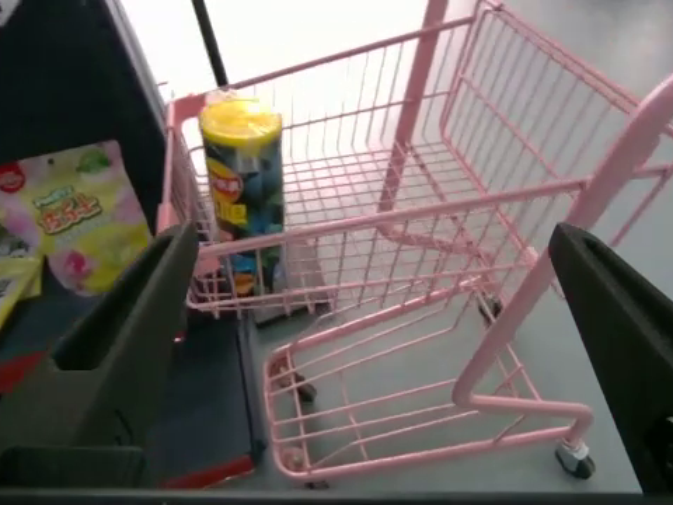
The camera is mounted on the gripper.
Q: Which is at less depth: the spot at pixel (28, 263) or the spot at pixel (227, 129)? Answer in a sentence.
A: It looks like the spot at pixel (227, 129) is nearer.
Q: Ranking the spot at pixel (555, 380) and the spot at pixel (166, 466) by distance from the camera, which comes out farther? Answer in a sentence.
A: That would be the spot at pixel (555, 380).
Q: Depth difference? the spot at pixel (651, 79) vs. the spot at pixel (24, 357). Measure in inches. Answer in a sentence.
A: That's about 56 inches.
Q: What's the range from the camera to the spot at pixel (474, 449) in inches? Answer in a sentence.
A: It's 34 inches away.
